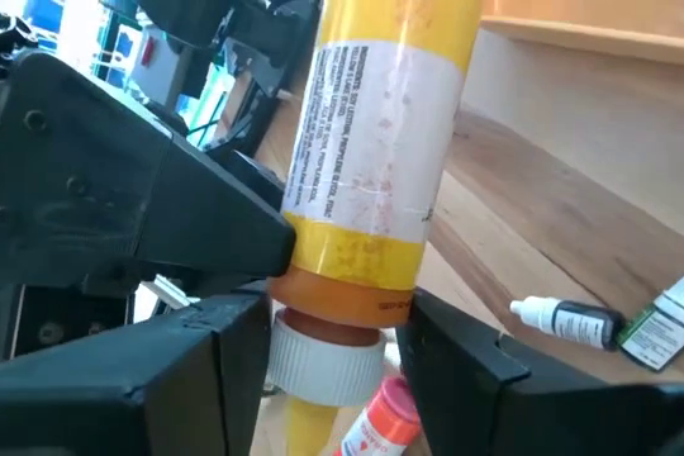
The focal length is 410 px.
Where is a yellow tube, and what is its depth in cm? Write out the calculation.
Pixel: (309, 417)
Opposite edges: (285, 424), (330, 435)
Size in pixels = sqrt((330 - 285)^2 + (435 - 424)^2) = 46 px
True size: about 1.1 cm
Depth = focal length * true size / size in pixels = 410 * 1.1 / 46 = 9.8 cm
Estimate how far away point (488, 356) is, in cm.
6.5
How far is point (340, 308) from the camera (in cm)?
8.2
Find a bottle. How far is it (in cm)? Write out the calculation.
Pixel: (583, 323)
Opposite edges: (510, 305), (618, 332)
Size in pixels = sqrt((618 - 510)^2 + (332 - 305)^2) = 111 px
True size: about 5.1 cm
Depth = focal length * true size / size in pixels = 410 * 5.1 / 111 = 18.8 cm
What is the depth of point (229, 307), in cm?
8.2
